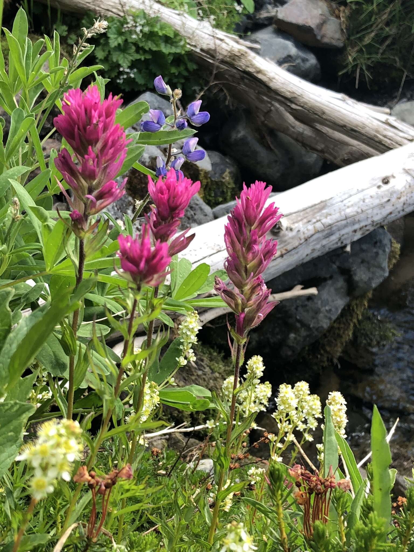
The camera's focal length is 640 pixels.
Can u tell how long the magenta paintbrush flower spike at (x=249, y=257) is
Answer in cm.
7.3 cm
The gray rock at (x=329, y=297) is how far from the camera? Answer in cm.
98.6 cm
